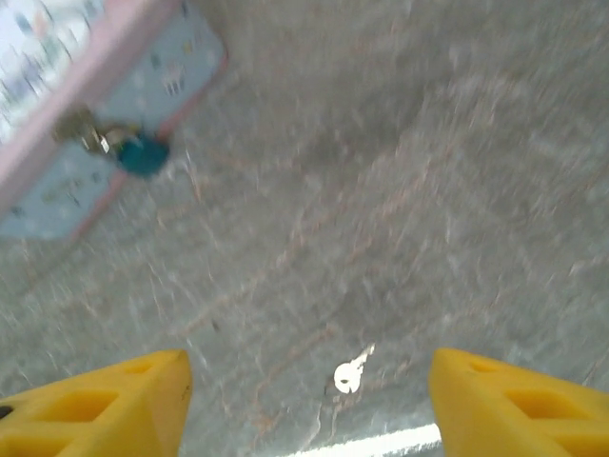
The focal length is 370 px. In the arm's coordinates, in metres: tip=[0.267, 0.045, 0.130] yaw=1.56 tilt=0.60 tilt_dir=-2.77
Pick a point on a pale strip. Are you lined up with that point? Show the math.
Pale strip: at (381, 443)
Where the gripper would land, going straight down: (361, 308)
Error right in the picture ≈ 0.009 m
Error up in the picture ≈ -0.072 m
Picture right, in the arm's axes = (cos(yaw), sin(yaw)) = (cos(1.56), sin(1.56)) = (0.011, 1.000)
Picture up, in the arm's axes = (-sin(yaw), cos(yaw)) = (-1.000, 0.011)
Move = error right * picture right + error up * picture up = 0.009 * (0.011, 1.000) + (-0.072) * (-1.000, 0.011) = (0.072, 0.008) m
Target = tip + move = (0.267, 0.045) + (0.072, 0.008) = (0.339, 0.053) m
Length of the move = sqrt(0.072^2 + 0.008^2) = 0.072 m
Lined up (within 0.02 m)? 0.072 >= 0.02, so no
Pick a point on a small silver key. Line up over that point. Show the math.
Small silver key: at (352, 374)
Where the gripper would land, going straight down: (361, 308)
Error right in the picture ≈ -0.006 m
Error up in the picture ≈ -0.037 m
Picture right, in the arm's axes = (cos(yaw), sin(yaw)) = (cos(1.56), sin(1.56)) = (0.011, 1.000)
Picture up, in the arm's axes = (-sin(yaw), cos(yaw)) = (-1.000, 0.011)
Move = error right * picture right + error up * picture up = -0.006 * (0.011, 1.000) + (-0.037) * (-1.000, 0.011) = (0.037, -0.006) m
Target = tip + move = (0.267, 0.045) + (0.037, -0.006) = (0.304, 0.039) m
Length of the move = sqrt(0.037^2 + (-0.006)^2) = 0.037 m
Already lined up (within 0.02 m)? 0.037 >= 0.02, so no
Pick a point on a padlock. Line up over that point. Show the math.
Padlock: at (144, 155)
Where the gripper would land, going straight down: (361, 308)
Error right in the picture ≈ -0.125 m
Error up in the picture ≈ 0.089 m
Picture right, in the arm's axes = (cos(yaw), sin(yaw)) = (cos(1.56), sin(1.56)) = (0.011, 1.000)
Picture up, in the arm's axes = (-sin(yaw), cos(yaw)) = (-1.000, 0.011)
Move = error right * picture right + error up * picture up = -0.125 * (0.011, 1.000) + 0.089 * (-1.000, 0.011) = (-0.090, -0.124) m
Target = tip + move = (0.267, 0.045) + (-0.090, -0.124) = (0.177, -0.079) m
Length of the move = sqrt((-0.090)^2 + (-0.124)^2) = 0.153 m
Already lined up (within 0.02 m)? 0.153 >= 0.02, so no
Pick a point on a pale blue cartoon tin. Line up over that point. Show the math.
Pale blue cartoon tin: at (157, 77)
Where the gripper would land, going straight down: (361, 308)
Error right in the picture ≈ -0.103 m
Error up in the picture ≈ 0.126 m
Picture right, in the arm's axes = (cos(yaw), sin(yaw)) = (cos(1.56), sin(1.56)) = (0.011, 1.000)
Picture up, in the arm's axes = (-sin(yaw), cos(yaw)) = (-1.000, 0.011)
Move = error right * picture right + error up * picture up = -0.103 * (0.011, 1.000) + 0.126 * (-1.000, 0.011) = (-0.127, -0.102) m
Target = tip + move = (0.267, 0.045) + (-0.127, -0.102) = (0.140, -0.057) m
Length of the move = sqrt((-0.127)^2 + (-0.102)^2) = 0.163 m
Already lined up (within 0.02 m)? 0.163 >= 0.02, so no
